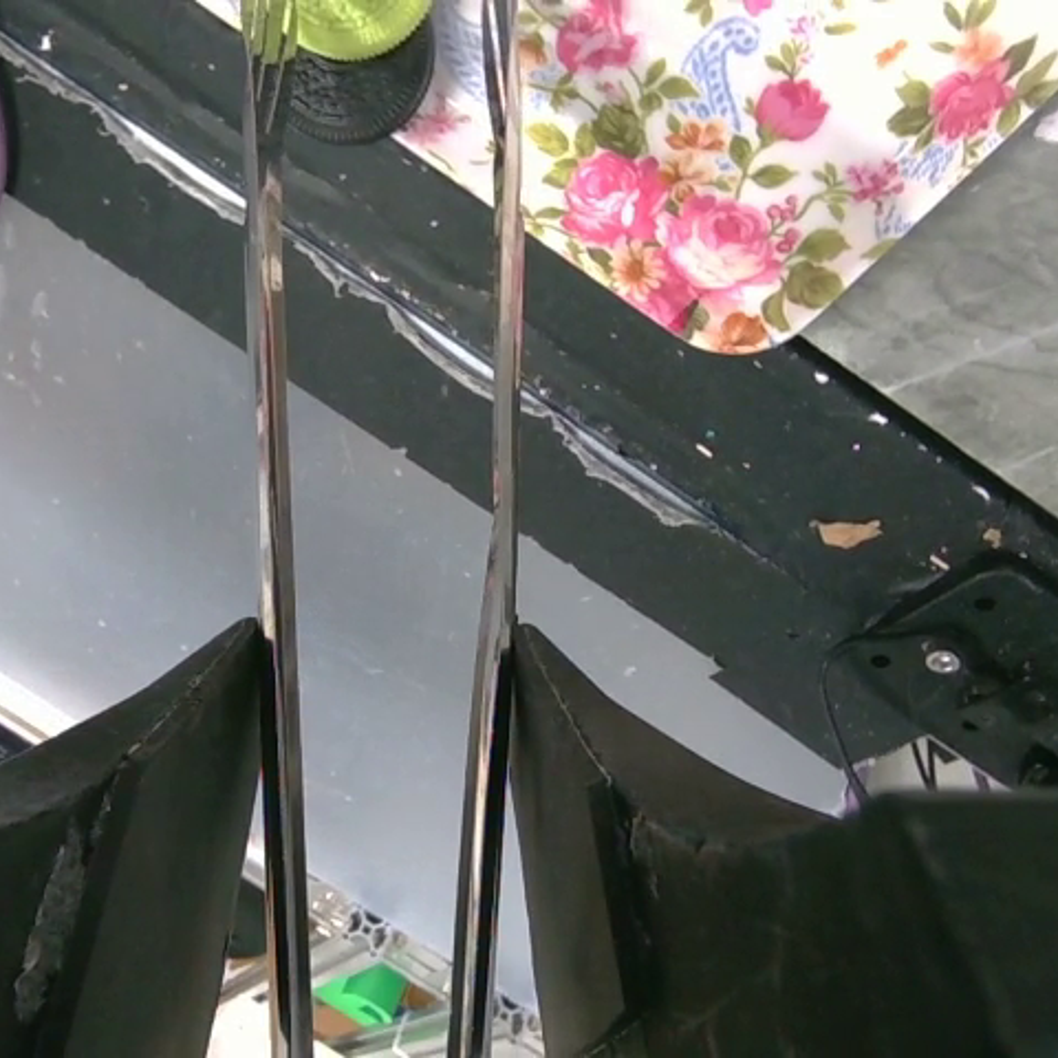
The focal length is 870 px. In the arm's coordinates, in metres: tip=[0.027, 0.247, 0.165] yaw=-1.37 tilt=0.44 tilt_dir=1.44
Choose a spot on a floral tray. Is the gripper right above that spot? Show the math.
Floral tray: at (732, 153)
Going straight down, the gripper lands at: (597, 293)
Gap right in the picture ≈ 0.026 m
Gap up in the picture ≈ 0.038 m
Picture right, in the arm's axes = (cos(yaw), sin(yaw)) = (cos(-1.37), sin(-1.37)) = (0.199, -0.980)
Picture up, in the arm's axes = (-sin(yaw), cos(yaw)) = (0.980, 0.199)
Move = gap right · picture right + gap up · picture up = 0.026 · (0.199, -0.980) + 0.038 · (0.980, 0.199) = (0.042, -0.018) m
New position = tip + move = (0.027, 0.247) + (0.042, -0.018) = (0.069, 0.229) m
Distance to move = √(0.042² + (-0.018)²) = 0.046 m
Lined up (within 0.02 m)? 0.046 ≥ 0.02, so no
